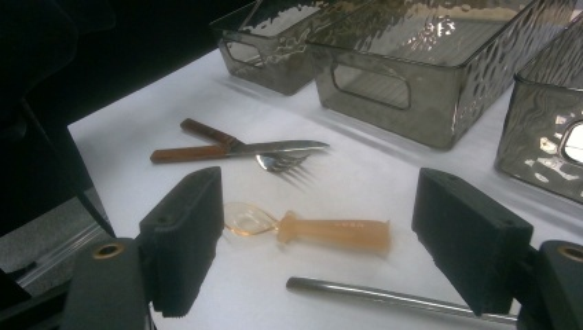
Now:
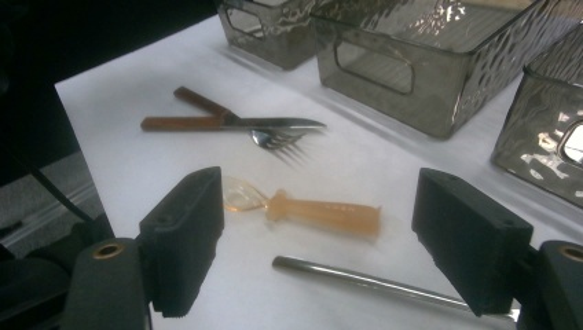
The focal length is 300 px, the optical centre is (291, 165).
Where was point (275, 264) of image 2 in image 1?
[289, 286]
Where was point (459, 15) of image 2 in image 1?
[450, 30]
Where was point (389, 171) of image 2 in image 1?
[395, 185]
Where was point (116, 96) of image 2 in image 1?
[125, 133]
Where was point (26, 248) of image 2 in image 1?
[41, 288]
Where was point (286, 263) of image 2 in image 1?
[300, 283]
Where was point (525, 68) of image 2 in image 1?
[516, 75]
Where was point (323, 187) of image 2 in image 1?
[331, 206]
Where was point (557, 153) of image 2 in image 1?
[558, 154]
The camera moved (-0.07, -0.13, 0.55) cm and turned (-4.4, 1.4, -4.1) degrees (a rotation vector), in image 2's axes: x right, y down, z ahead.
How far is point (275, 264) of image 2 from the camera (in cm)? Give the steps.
Match in image 1: (289, 286)
Lens distortion: small
Corrected for the turn = (289, 286) rotated by (4.4, -1.4, 4.1) degrees = (274, 259)
Shift in y = 259 − 264 = -5 px, too small to triangulate
Depth by eye ≈ 19.4 cm
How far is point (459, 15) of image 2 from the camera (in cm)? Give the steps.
Match in image 1: (450, 30)
Lens distortion: small
Corrected for the turn = (450, 30) rotated by (4.4, -1.4, 4.1) degrees = (457, 15)
Shift in x = 457 − 459 = -2 px, too small to triangulate
Depth by eye ≈ 38.0 cm
